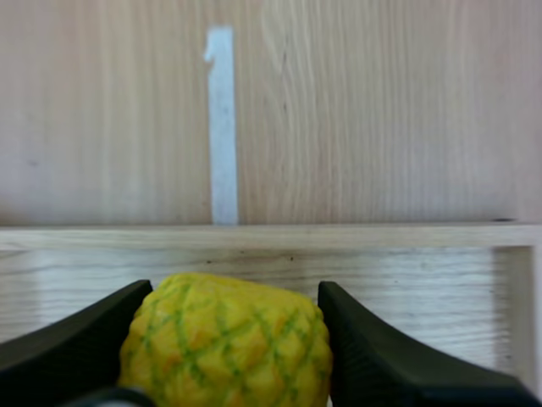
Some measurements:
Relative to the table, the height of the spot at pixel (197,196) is 0.0 cm.
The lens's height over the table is 15.2 cm.
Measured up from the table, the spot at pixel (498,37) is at 0.0 cm.
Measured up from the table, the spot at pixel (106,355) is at 6.6 cm.
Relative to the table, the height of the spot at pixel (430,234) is 2.3 cm.
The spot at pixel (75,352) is 7.9 cm above the table.
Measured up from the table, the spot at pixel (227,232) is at 2.2 cm.
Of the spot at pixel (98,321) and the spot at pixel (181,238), the spot at pixel (98,321) is higher.
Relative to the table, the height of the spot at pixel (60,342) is 8.3 cm.
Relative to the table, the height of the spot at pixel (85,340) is 7.5 cm.
